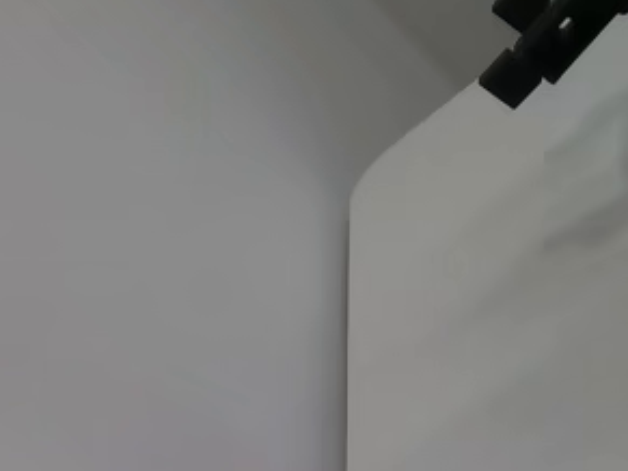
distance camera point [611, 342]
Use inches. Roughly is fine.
20 inches.
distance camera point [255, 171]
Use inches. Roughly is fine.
29 inches.
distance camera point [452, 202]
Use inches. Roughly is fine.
27 inches.
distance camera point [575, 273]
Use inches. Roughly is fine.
22 inches.
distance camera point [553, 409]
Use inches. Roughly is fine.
21 inches.
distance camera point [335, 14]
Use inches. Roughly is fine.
36 inches.
